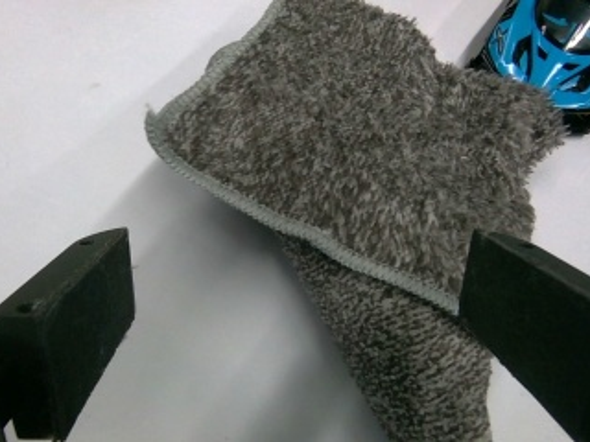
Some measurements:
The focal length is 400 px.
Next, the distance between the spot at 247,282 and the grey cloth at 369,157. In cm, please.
Around 6.6 centimeters.
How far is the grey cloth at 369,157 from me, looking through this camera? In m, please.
Around 0.139 meters.
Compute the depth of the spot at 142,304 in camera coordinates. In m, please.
Around 0.150 meters.
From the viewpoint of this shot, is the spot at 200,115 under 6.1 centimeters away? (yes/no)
No.
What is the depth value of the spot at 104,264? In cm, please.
Around 7.8 centimeters.
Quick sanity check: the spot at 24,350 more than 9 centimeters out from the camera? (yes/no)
No.
